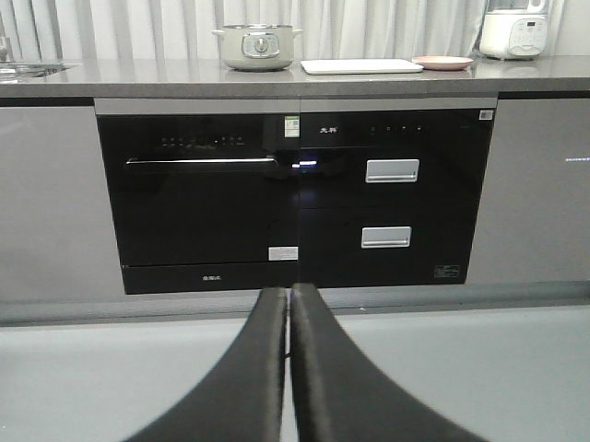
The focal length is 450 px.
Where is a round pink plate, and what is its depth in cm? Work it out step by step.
Location: (442, 63)
Edges: (414, 63), (470, 63)
Size in the image = 470 - 414 = 56 px
Actual size ~ 17.4 cm
Distance = focal length * actual size / size in the image = 450 * 17.4 / 56 = 139.8 cm
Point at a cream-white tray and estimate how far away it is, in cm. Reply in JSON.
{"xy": [361, 66], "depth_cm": 152.2}
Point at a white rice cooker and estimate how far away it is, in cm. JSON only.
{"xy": [513, 32], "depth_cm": 167.4}
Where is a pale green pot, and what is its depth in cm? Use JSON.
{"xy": [258, 43], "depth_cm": 142.4}
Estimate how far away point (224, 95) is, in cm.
130.3
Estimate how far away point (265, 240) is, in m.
1.51
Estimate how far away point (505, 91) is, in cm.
134.6
